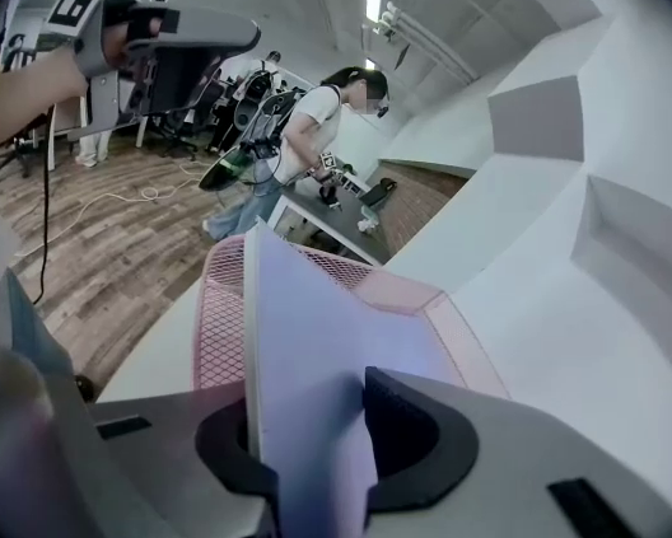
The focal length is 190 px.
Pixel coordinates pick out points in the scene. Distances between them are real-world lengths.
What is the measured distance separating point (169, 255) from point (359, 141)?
587.7 cm

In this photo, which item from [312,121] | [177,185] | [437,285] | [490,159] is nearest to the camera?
[437,285]

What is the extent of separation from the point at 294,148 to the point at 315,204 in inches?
14.07

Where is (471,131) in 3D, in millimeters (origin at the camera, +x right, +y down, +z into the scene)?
(877, -894, 940)

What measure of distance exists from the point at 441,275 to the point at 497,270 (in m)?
0.164

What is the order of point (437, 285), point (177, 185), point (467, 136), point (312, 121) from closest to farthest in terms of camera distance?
point (437, 285) < point (312, 121) < point (467, 136) < point (177, 185)

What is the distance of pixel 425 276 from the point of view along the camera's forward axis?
570mm

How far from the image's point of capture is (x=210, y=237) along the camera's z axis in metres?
1.473

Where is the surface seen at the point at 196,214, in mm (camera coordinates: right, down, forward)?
(-1303, -521, 1533)

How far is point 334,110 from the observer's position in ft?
2.817

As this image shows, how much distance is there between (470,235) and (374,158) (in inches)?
239.08

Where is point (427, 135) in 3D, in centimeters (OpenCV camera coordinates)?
(106.1, -156.3, 186.9)

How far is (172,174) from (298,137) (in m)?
1.853

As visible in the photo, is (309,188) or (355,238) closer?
(355,238)

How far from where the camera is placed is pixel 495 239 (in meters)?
0.392

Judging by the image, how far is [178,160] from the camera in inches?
73.89

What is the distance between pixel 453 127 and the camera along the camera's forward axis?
1250 millimetres

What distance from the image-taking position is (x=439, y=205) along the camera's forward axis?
1.128m

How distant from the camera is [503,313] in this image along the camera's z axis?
0.302m

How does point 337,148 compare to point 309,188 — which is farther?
point 337,148

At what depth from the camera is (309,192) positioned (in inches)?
50.15

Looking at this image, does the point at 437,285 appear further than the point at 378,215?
No

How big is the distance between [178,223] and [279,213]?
40.89 inches
